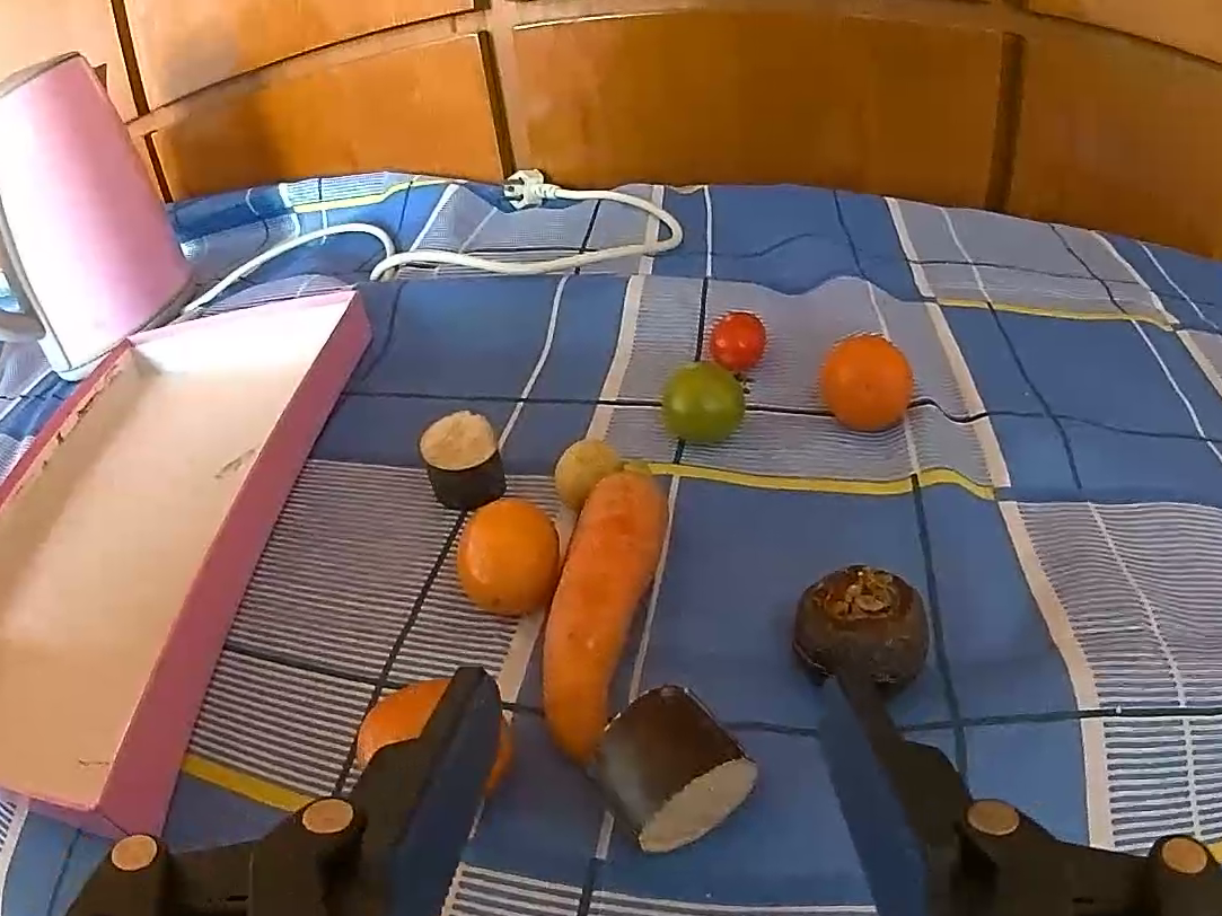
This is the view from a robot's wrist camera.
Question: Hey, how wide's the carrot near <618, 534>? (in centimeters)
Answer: For the carrot near <618, 534>, the width is 2.4 centimeters.

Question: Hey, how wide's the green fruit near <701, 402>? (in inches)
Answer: The span of the green fruit near <701, 402> from edge to edge is 1.3 inches.

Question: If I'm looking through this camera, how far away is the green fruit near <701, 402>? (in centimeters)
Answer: The green fruit near <701, 402> lies at roughly 27.0 centimeters from the camera.

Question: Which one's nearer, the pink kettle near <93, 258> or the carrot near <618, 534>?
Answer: Of the pink kettle near <93, 258> and the carrot near <618, 534>, the one in front from the camera's view is the carrot.

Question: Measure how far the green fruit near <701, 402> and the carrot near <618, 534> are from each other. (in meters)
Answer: The straight-line distance between the green fruit near <701, 402> and the carrot near <618, 534> is 0.079 meters.

